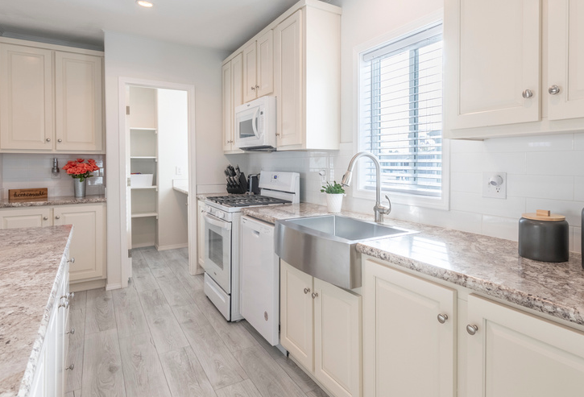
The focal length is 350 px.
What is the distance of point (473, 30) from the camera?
128 centimetres

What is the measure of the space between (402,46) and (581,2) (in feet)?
3.83

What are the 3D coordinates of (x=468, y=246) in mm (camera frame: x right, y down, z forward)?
(745, 199, 1450)

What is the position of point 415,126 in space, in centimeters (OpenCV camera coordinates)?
(76, -44, 206)

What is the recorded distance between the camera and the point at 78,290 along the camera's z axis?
12.1ft

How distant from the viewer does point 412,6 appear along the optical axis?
1.92 meters

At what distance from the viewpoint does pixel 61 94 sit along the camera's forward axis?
3.63m

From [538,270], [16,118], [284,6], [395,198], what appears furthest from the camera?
[16,118]

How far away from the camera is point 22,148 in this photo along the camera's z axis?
355cm

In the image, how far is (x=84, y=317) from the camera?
307cm

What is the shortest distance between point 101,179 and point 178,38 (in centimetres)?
184

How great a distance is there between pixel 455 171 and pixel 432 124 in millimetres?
335

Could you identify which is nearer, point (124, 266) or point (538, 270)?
point (538, 270)

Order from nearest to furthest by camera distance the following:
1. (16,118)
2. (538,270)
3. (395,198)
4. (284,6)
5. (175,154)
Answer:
(538,270) → (395,198) → (284,6) → (16,118) → (175,154)

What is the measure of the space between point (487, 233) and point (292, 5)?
233 cm

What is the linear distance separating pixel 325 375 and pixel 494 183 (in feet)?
4.20

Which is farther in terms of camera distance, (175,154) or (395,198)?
(175,154)

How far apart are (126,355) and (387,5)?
2836 mm

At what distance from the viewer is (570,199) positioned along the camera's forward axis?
1.30 metres

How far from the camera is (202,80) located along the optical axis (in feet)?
13.0

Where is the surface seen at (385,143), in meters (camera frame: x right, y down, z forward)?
(0.63, -0.37, 2.29)

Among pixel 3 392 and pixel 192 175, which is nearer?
pixel 3 392

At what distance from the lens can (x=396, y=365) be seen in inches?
55.1
